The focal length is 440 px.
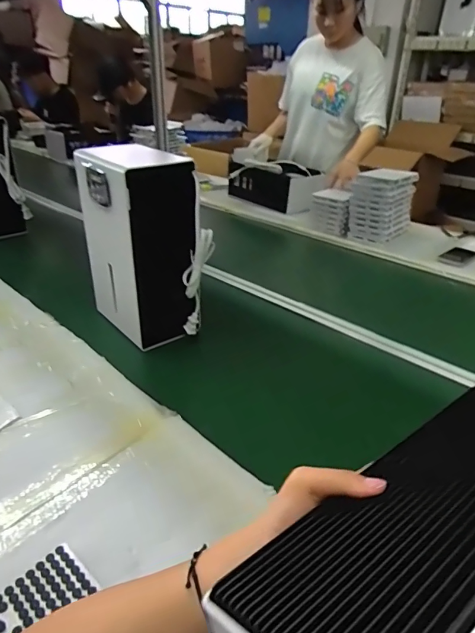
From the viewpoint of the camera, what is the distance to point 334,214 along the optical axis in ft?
4.56

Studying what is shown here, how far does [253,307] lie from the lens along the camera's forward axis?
1.01 metres

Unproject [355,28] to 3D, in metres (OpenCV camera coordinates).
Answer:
(0.427, -1.048, 1.592)

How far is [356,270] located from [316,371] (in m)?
0.47

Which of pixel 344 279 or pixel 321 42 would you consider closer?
pixel 344 279

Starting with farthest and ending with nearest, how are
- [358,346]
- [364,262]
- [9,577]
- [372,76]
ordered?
[372,76] > [364,262] > [358,346] > [9,577]

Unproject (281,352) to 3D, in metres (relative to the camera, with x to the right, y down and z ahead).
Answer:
(0.094, 0.078, 0.943)

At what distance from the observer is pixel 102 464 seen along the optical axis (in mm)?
603

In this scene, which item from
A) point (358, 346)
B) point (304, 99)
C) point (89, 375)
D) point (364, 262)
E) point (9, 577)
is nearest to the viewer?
point (9, 577)

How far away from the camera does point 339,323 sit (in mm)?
949

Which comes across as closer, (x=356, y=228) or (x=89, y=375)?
(x=89, y=375)

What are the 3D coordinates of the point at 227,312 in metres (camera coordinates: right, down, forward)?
(-0.022, -0.009, 1.006)

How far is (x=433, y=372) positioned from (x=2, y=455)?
0.72 m

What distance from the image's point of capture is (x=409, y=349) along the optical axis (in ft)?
2.85

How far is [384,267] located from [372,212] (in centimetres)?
19.7

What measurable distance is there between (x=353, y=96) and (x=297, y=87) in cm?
26.4

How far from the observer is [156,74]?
1.66m

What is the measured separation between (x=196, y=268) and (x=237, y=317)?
0.22m

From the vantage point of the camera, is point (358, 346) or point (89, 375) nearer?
point (89, 375)

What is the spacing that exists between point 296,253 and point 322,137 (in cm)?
67.6

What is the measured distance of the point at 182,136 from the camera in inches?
83.19

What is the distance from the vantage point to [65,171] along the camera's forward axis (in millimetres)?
2640

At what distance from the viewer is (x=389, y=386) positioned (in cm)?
83.4
